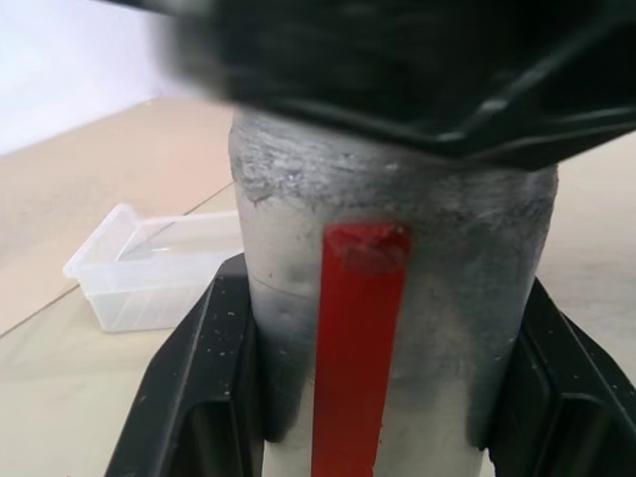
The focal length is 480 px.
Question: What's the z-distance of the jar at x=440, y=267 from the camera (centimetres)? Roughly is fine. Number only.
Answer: 6

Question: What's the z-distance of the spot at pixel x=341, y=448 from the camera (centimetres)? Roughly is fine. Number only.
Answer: 7

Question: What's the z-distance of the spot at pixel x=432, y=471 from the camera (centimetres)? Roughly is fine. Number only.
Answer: 7

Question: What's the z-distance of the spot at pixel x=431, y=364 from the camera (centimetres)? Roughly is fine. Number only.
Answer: 6

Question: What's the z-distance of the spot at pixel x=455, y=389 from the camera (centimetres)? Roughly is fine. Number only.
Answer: 7

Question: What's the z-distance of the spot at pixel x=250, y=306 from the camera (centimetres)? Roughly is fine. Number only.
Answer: 7

